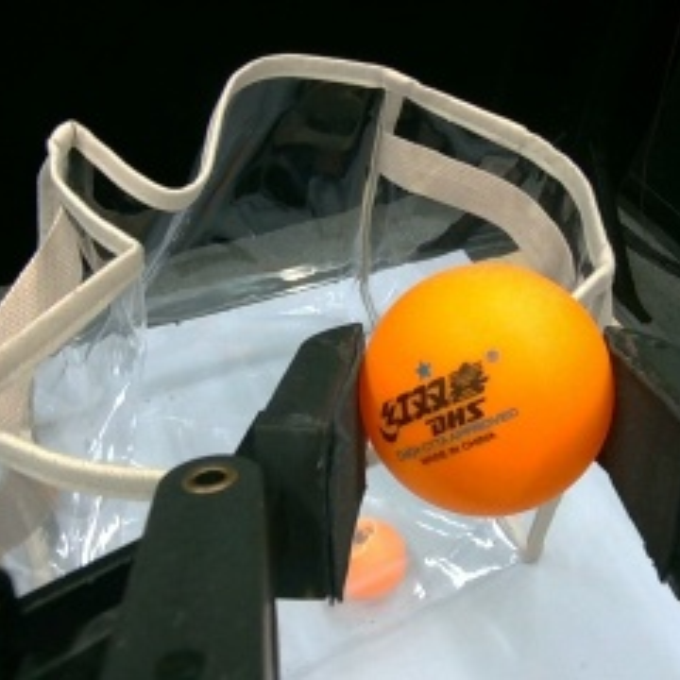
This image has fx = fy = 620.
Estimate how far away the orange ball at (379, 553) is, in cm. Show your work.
Real span: about 4.1 cm
Edge pixels: (371, 599), (385, 521)
Span in the image = sqrt((385 - 371)^2 + (599 - 521)^2) = 79 px
Distance from the camera = focal length * real span / span in the image = 620 * 4.1 / 79 = 32.2 cm
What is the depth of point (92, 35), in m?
1.013
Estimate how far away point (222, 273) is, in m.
0.451
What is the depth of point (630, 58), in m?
1.307
